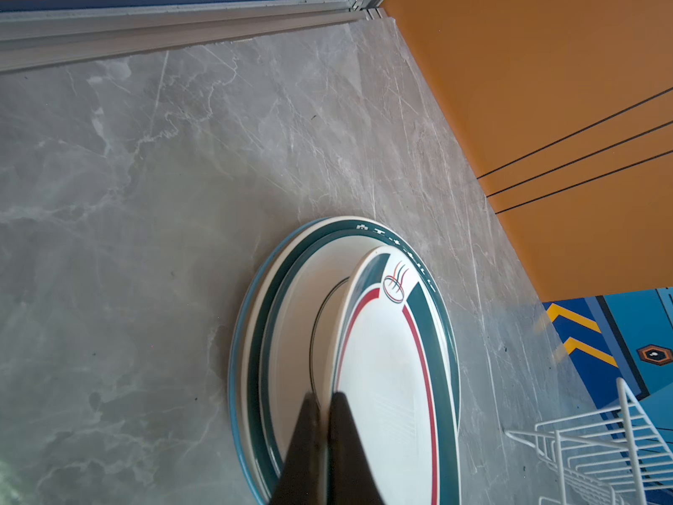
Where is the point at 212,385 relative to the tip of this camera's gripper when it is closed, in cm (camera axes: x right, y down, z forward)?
(-6.6, 2.1, 6.3)

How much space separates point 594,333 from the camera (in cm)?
56.8

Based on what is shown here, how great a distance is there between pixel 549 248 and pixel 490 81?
294 millimetres

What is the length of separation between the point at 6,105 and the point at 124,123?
0.047 m

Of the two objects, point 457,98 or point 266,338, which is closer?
point 266,338

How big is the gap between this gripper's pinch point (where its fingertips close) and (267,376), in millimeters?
61

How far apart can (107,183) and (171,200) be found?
0.032 metres

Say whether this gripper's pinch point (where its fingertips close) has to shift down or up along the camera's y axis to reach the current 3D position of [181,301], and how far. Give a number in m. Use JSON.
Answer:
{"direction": "up", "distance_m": 0.023}

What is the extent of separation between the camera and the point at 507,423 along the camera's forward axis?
14.10 inches

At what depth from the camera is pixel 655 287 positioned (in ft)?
1.566

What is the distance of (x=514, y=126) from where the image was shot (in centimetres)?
46.0

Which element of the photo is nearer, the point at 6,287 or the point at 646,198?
the point at 6,287

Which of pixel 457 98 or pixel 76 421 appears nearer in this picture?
pixel 76 421

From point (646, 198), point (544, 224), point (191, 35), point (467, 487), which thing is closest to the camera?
point (191, 35)

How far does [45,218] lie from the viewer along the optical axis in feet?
0.424

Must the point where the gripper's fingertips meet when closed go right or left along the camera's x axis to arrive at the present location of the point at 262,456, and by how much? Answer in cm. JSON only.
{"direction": "left", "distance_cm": 3.1}

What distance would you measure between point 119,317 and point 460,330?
330mm

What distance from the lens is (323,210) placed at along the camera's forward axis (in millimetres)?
244

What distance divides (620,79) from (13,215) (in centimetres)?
60.2

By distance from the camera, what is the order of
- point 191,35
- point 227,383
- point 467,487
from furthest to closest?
point 467,487 → point 191,35 → point 227,383

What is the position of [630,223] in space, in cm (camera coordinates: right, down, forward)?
(44.7, -4.2, 45.0)

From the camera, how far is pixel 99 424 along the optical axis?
12.5 cm

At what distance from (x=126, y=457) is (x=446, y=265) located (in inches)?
13.14

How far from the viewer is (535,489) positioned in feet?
1.187

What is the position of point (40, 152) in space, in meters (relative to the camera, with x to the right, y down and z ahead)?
(-0.147, -0.046, 0.134)

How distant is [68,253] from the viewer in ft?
0.432

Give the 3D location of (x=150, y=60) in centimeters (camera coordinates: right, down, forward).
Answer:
(-12.3, -11.8, 18.0)
